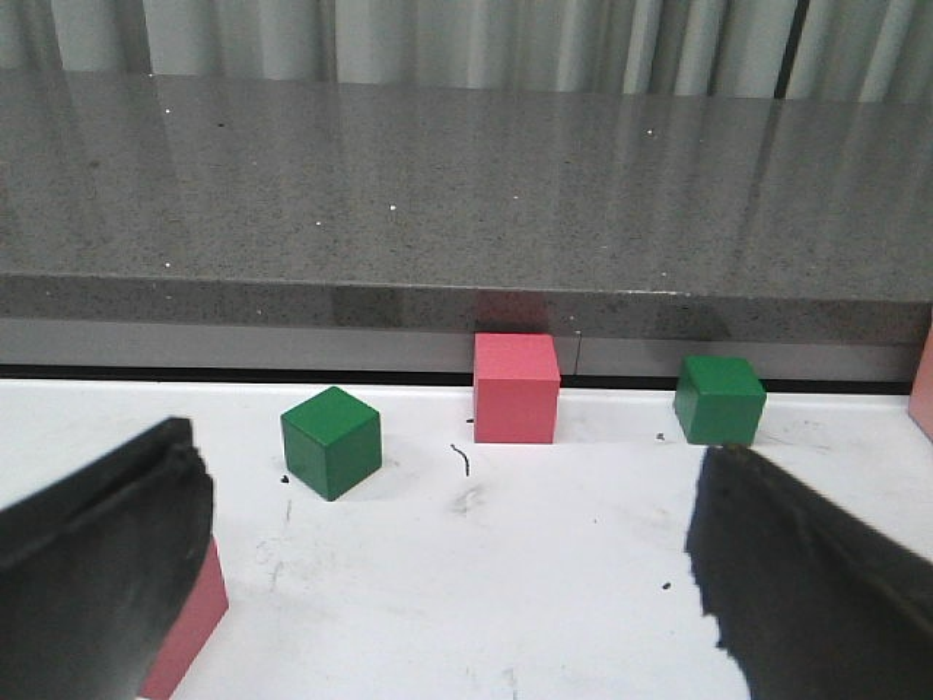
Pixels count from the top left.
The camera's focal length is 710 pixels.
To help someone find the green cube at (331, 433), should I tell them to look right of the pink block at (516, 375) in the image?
no

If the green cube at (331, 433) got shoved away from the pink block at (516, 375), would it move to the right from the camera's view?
no

